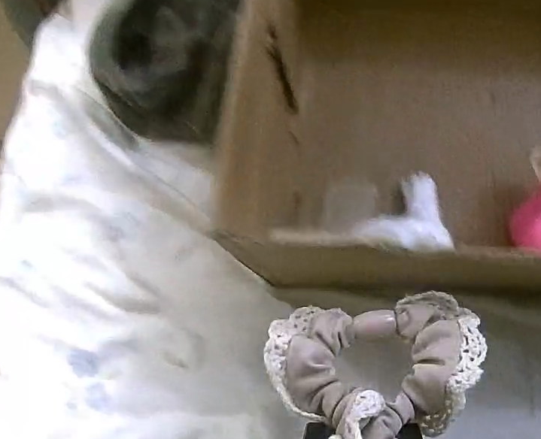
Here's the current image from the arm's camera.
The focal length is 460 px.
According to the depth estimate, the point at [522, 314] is seven inches from the camera.
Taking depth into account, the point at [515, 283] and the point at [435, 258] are two inches apart.
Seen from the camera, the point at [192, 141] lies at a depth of eleven inches.
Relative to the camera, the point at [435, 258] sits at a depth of five inches.
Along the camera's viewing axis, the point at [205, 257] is nine inches out.
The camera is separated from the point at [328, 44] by ten inches.
